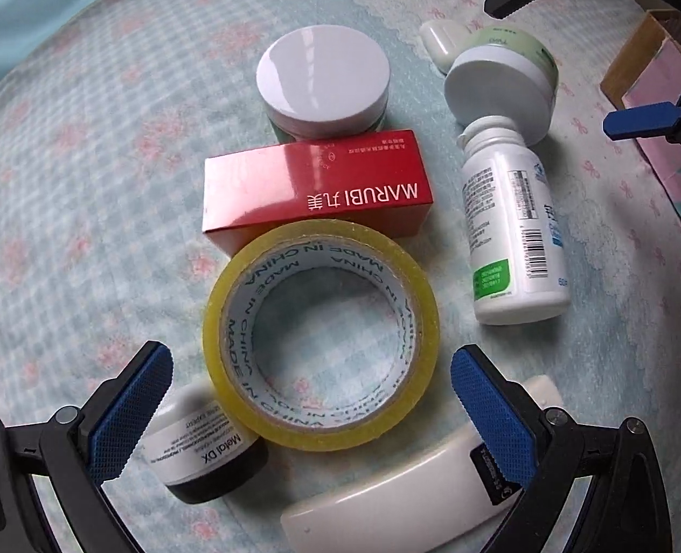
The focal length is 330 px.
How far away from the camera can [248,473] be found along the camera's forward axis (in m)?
0.119

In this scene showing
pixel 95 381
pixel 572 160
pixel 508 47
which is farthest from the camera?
pixel 572 160

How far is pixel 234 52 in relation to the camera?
207mm

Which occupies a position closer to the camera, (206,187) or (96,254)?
(206,187)

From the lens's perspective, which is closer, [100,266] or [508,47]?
[508,47]

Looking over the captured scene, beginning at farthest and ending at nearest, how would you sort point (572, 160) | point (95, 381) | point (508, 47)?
point (572, 160), point (95, 381), point (508, 47)

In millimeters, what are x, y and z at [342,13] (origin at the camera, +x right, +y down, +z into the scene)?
(7, -221, 217)

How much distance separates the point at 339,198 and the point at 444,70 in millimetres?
148

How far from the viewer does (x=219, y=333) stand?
130 millimetres

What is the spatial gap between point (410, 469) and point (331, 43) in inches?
8.58

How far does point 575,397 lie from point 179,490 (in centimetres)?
21.4

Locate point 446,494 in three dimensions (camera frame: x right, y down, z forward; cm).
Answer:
(5.3, 10.7, 13.1)

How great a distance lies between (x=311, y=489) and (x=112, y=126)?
0.287m

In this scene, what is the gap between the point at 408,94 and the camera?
0.649 feet

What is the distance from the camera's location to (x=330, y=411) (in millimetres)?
152

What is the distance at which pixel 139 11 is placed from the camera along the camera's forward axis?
0.231 meters

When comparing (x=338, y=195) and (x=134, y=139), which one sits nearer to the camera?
(x=338, y=195)

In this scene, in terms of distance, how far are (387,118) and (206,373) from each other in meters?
0.186

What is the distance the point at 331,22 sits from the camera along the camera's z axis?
213 mm

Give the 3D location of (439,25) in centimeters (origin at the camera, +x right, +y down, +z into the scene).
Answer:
(8.2, -19.1, 19.5)

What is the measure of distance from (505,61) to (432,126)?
0.070 m

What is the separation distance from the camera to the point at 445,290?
171 mm

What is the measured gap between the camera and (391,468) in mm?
146
